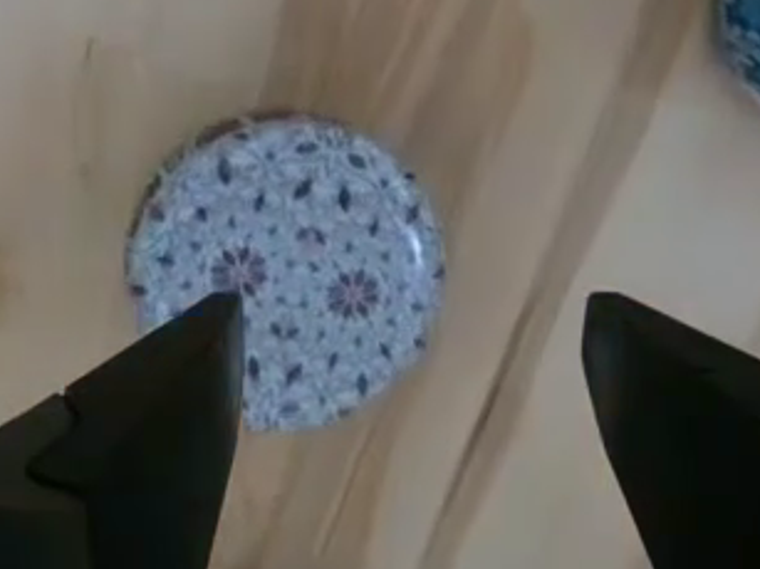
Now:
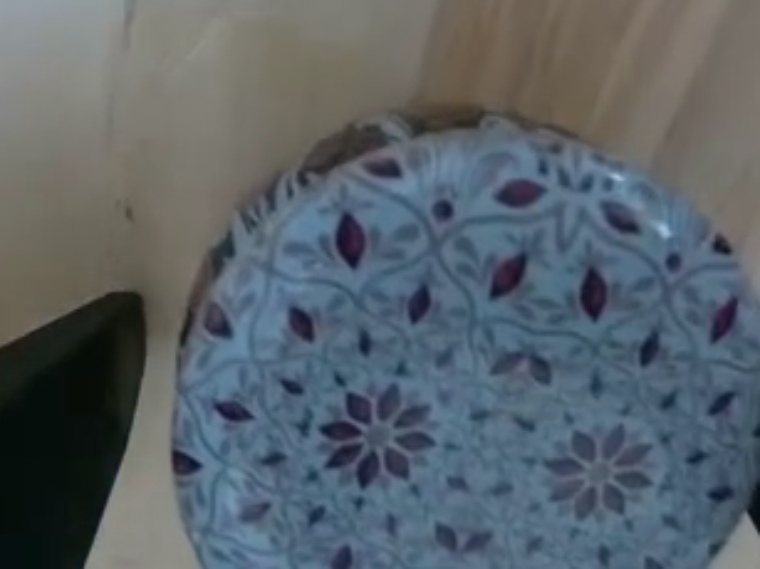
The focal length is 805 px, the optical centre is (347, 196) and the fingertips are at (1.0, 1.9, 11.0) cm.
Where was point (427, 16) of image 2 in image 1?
[266, 57]
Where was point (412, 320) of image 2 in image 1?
[255, 210]
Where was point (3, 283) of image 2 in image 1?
[8, 212]
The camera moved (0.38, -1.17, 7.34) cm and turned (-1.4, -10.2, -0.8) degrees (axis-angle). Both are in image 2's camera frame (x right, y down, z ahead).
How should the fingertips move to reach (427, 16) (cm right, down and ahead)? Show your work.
Same point in image 1: (266, 57)
Lens distortion: small
Without the rotation = (266, 57) rotated by (1.4, 10.2, 0.8) degrees = (412, 37)
Shift in y = 37 - 16 = 21 px
Pixels from centre = 37 - 196 = -159 px
Depth = (focal length * move down - pixels from centre * move ahead) / shift = (805 * (-1.17) - (-159) * 7.34) / 21 = (-941.85 - (-1167.06)) / 21 = 225.21 / 21 = 10.7 cm
Right of the camera = (x - centre x) * depth / focal length = (427 - 347) * 10.7 / 805 = 1.1 cm
Down from the camera = (y - centre y) * depth / focal length = (16 - 196) * 10.7 / 805 = -2.4 cm
Offset = (right, down, depth) - fingertips = (1.1, -2.4, 10.7) - (1.0, 1.9, 11.0) = (0.1, -4.3, -0.3) cm
Is that point where the fingertips would close? no
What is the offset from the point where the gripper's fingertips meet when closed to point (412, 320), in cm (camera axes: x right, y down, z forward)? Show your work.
Same point in image 1: (255, 210)
Lens distortion: small
Without the rotation = (255, 210) rotated by (1.4, 10.2, 0.8) degrees = (399, 190)
Shift in y = 190 - 320 = -130 px
Pixels from centre = 190 - 196 = -6 px
Depth = (focal length * move down - pixels from centre * move ahead) / shift = (805 * (-1.17) - (-6) * 7.34) / (-130) = (-941.85 - (-44.04)) / (-130) = -897.81 / (-130) = 6.9 cm
Right of the camera = (x - centre x) * depth / focal length = (412 - 347) * 6.9 / 805 = 0.6 cm
Down from the camera = (y - centre y) * depth / focal length = (320 - 196) * 6.9 / 805 = 1.1 cm
Offset = (right, down, depth) - fingertips = (0.6, 1.1, 6.9) - (1.0, 1.9, 11.0) = (-0.4, -0.8, -4.1) cm
Is that point where the fingertips would close? no
